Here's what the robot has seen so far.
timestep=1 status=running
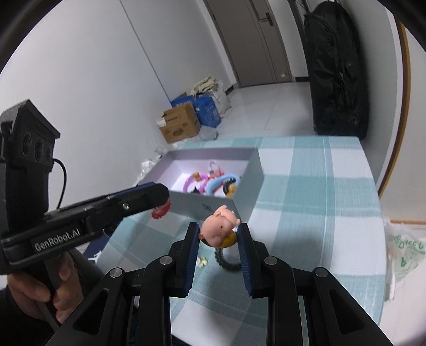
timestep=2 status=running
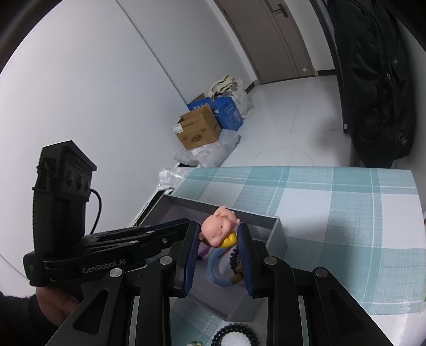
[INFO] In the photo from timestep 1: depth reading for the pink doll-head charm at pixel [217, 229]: 10.9 centimetres.
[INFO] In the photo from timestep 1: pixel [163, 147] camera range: 126.9 centimetres.
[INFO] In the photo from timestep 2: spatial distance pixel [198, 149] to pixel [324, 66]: 195.7 centimetres.
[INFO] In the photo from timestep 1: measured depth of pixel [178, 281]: 6.5 centimetres.
